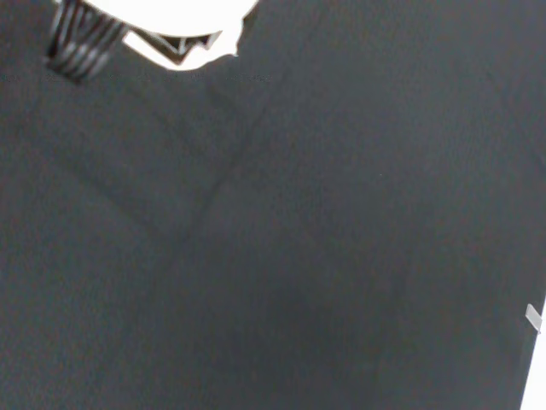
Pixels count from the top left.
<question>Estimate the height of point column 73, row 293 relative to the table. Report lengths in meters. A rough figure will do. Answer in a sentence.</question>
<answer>Its height is 0.00 metres.</answer>
